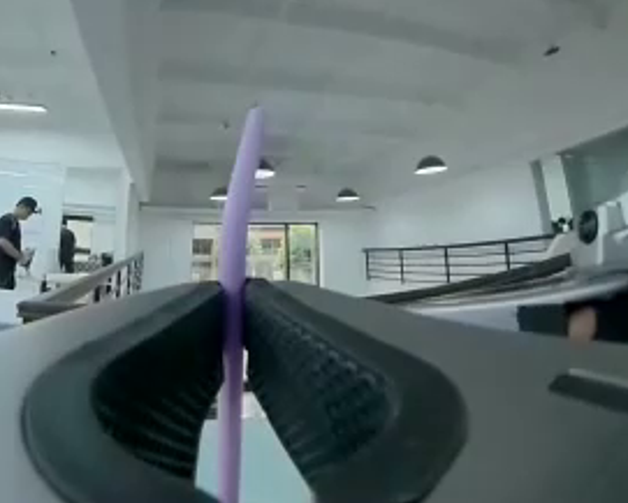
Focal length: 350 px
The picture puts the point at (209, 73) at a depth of 4.18 m.
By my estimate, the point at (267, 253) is 7.15 m from the camera.
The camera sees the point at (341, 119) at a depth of 6.07 m.
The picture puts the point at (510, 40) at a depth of 4.14 m.
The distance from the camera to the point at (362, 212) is 7.86 m.
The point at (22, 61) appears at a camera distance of 3.22 m.
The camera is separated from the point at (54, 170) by 4.24 m.
